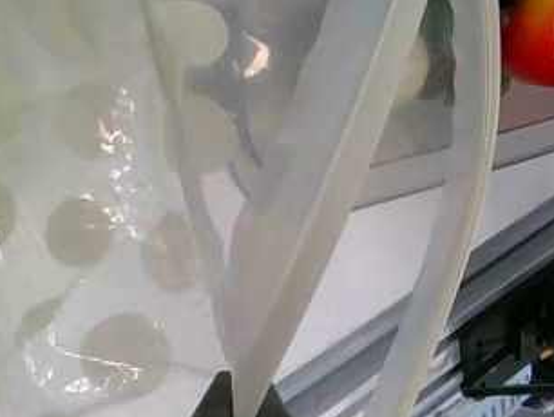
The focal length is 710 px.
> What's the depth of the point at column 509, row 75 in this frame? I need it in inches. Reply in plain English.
About 16.2 inches.
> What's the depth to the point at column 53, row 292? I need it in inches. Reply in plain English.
About 12.7 inches from the camera.
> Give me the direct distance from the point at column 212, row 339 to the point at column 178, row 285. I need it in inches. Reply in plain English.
Around 1.5 inches, point to point.
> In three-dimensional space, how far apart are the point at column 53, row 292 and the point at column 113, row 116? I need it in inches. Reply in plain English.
Just about 3.4 inches.
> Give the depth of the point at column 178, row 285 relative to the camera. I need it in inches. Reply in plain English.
Roughly 14.1 inches.
